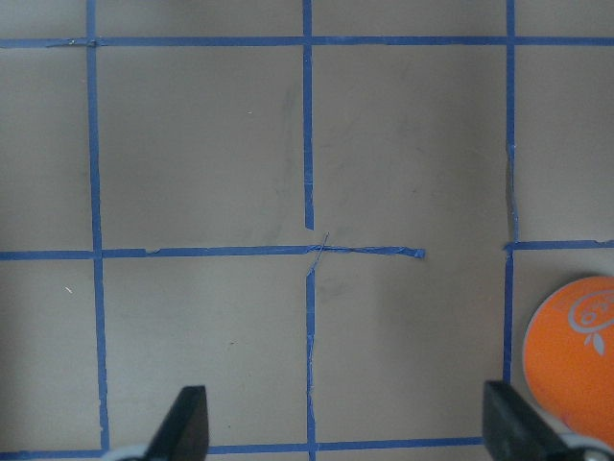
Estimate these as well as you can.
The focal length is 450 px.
Q: How far does the surface at (251, 236) sit from the surface at (159, 20)? No need to be exact.
A: Approximately 0.26 meters
Q: How far away does the surface at (306, 108) sit from the point where this was shot? No need to be exact.
A: Approximately 0.51 meters
Q: Under 1 meter from the camera, the surface at (417, 83)? Yes or no?
A: Yes
Q: Compute the depth of the surface at (358, 54) in camera coordinates. No need to be exact.
A: Approximately 0.51 meters
Q: i need the depth for the surface at (251, 236)
No need to be exact.
A: Approximately 0.52 meters
Q: How far off is the surface at (538, 319) from the surface at (454, 266)? No need to be exact.
A: Approximately 0.11 meters
Q: Camera-to-surface at (159, 20) range? No need to be exact.
A: Approximately 0.50 meters
